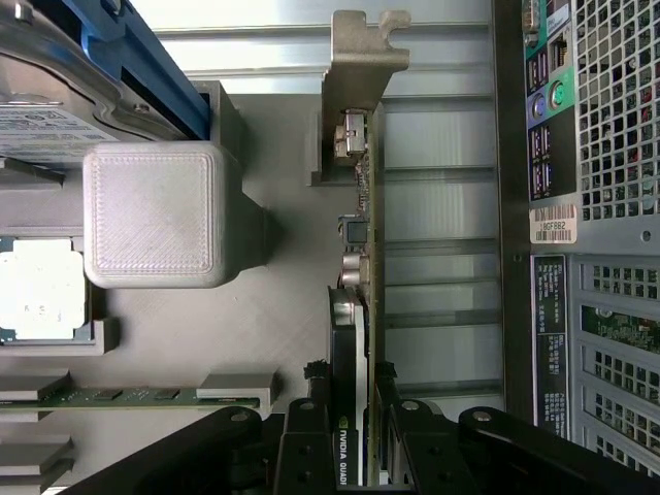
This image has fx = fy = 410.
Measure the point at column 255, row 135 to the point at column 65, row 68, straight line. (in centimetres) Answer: around 13.0 cm
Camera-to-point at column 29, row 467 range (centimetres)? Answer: around 19.3 cm
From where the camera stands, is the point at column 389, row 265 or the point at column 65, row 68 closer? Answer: the point at column 65, row 68
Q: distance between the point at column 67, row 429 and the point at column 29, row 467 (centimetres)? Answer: around 2.6 cm
